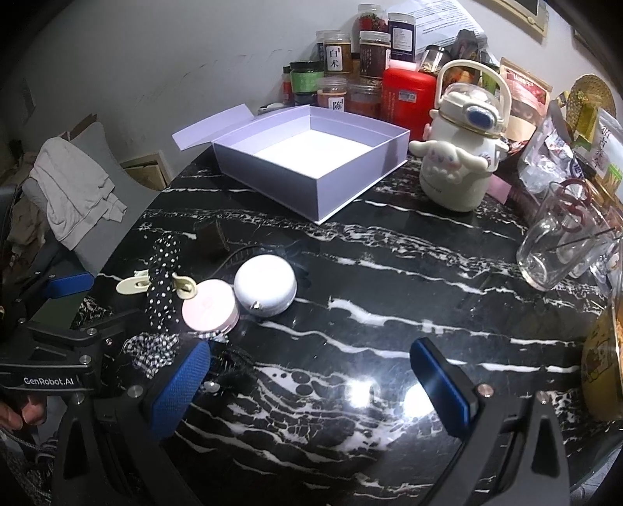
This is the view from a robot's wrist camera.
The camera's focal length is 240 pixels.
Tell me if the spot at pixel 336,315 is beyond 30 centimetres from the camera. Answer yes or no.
no
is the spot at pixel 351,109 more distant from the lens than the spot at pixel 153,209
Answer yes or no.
yes
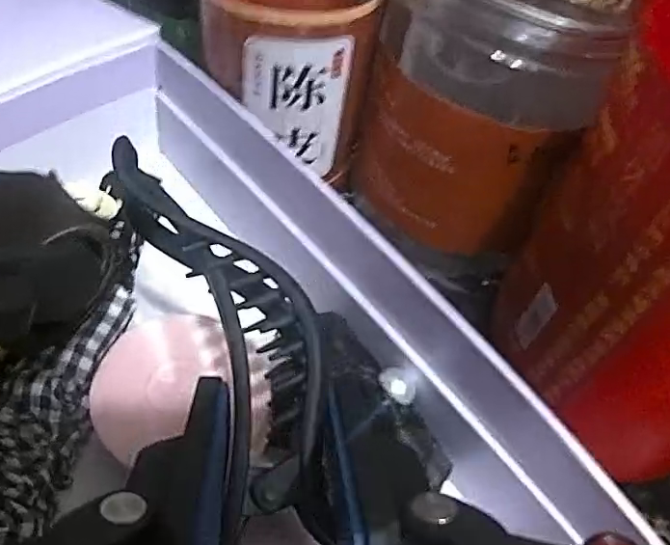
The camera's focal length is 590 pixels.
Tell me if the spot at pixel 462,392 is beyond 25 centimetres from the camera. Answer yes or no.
no
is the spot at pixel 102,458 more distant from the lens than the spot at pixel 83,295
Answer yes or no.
yes
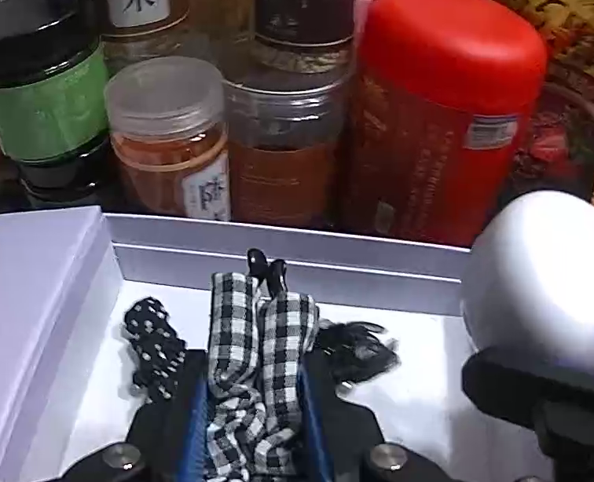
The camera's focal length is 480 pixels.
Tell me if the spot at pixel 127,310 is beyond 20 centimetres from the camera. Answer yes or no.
yes
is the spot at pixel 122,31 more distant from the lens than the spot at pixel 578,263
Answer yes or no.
yes
